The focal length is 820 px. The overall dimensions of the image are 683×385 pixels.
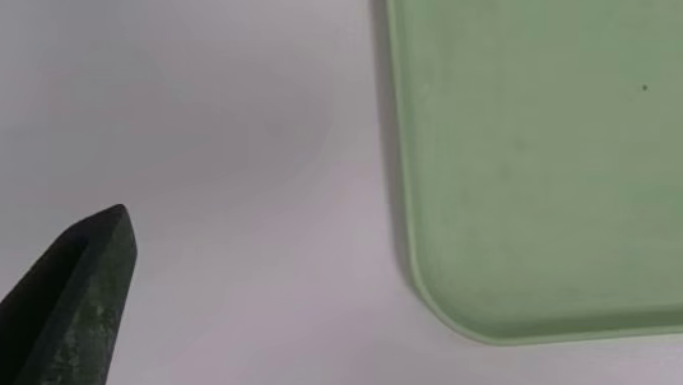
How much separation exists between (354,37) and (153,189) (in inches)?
3.77

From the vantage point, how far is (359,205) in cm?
30.8

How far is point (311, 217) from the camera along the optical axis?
1.020 feet

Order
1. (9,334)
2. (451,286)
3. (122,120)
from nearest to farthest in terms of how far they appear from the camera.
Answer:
(9,334) → (451,286) → (122,120)

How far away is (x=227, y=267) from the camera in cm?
31.5

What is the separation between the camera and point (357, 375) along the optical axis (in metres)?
0.31

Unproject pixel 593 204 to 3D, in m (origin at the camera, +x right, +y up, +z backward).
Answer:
(0.091, -0.005, -0.295)

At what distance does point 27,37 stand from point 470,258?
0.19m

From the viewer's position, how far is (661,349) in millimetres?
291

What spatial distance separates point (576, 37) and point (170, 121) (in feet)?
0.51

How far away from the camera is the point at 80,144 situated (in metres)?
0.33

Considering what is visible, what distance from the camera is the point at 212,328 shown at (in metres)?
0.32

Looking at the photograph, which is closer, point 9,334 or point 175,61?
point 9,334

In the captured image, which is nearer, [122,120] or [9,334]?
[9,334]

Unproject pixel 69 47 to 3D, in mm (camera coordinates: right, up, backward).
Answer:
(-105, 55, -327)

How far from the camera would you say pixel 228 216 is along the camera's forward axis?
31.6 centimetres

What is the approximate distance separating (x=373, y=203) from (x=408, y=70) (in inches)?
1.98

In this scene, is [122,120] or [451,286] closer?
[451,286]

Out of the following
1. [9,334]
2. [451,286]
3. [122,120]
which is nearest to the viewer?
[9,334]

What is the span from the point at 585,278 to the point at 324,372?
0.10 meters

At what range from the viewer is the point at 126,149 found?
1.056ft

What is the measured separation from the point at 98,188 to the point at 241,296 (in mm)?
70

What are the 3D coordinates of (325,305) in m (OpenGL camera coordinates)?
(-0.006, -0.043, -0.309)
